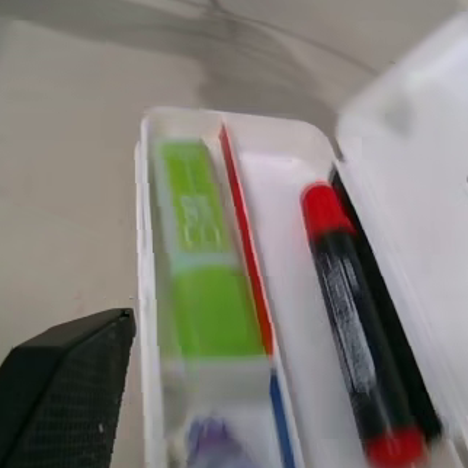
For a robot that picked up the red marker located at (394,442), which way would it carry it to reach the green marker located at (210,289), left or right in the frame? -> Left.
Does the width of the green marker located at (210,289) fall short of 1.1 cm? True or false? -> False.
is the green marker located at (210,289) down or up from the red marker located at (394,442) in the photo? one word answer -> Up.
